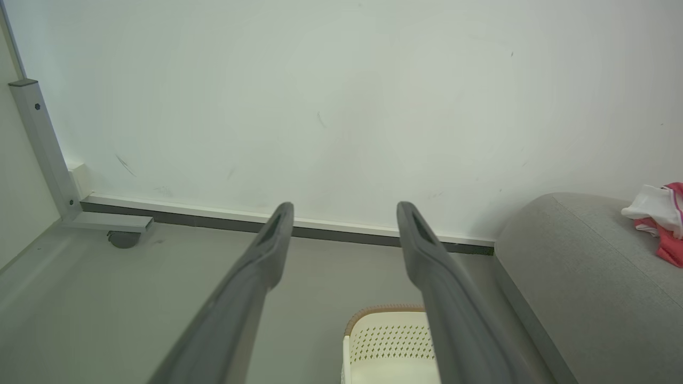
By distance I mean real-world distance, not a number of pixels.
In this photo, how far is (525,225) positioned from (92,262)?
1080 mm

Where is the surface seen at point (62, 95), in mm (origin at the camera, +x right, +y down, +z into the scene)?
(-616, -238, 533)

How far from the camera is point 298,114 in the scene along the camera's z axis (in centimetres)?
60.9

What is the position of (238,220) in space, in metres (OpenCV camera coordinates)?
(-0.296, 0.047, 0.742)

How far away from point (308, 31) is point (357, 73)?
0.132 m

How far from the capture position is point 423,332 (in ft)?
1.724

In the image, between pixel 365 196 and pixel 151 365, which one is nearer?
pixel 151 365

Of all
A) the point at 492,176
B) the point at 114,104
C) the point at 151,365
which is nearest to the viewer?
the point at 151,365

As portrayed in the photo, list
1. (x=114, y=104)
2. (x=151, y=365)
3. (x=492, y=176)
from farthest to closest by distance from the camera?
(x=492, y=176) > (x=114, y=104) > (x=151, y=365)

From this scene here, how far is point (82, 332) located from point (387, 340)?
0.594 meters

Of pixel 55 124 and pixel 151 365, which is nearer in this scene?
pixel 151 365

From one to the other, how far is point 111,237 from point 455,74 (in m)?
0.908

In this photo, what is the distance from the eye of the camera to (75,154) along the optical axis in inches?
23.56

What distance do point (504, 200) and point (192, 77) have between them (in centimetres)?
90.8

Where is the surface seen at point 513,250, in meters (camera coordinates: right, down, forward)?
(0.460, 0.126, 0.684)

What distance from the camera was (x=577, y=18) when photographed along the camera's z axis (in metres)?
0.546

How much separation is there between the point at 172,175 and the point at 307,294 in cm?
46.0

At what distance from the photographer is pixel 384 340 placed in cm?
52.1

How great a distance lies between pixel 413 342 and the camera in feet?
1.763

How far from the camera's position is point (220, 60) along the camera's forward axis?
53.6cm

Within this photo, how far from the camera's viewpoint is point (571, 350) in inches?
19.62

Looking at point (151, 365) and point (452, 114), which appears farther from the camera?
point (452, 114)

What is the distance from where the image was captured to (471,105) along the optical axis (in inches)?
25.04
